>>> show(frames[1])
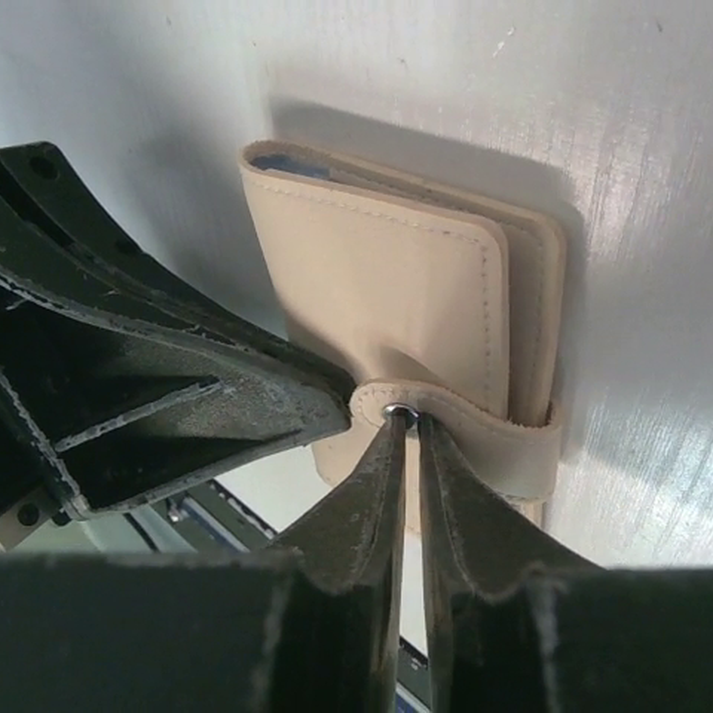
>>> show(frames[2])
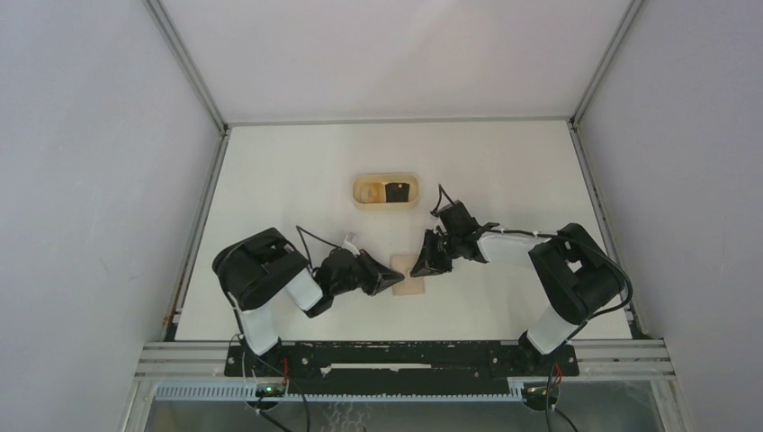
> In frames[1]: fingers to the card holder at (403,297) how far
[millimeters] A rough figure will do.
34 mm
